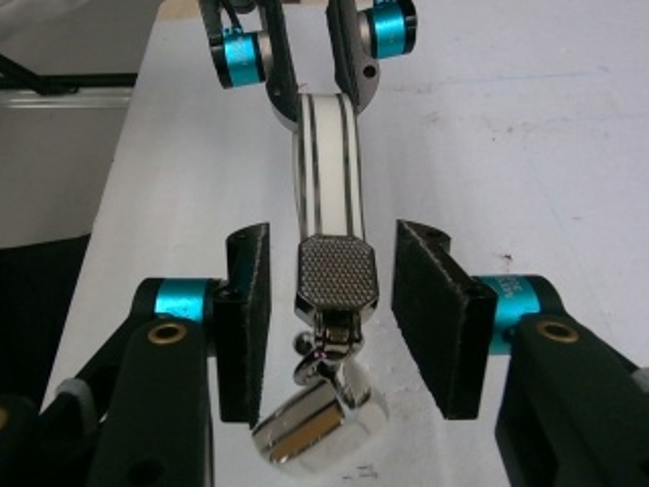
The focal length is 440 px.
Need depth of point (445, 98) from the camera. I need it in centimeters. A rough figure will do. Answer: About 36 cm.
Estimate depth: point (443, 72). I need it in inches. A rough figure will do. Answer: Looks like 15 in.
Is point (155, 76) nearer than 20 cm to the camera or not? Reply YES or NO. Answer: NO
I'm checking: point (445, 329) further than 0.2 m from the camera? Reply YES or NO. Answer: NO
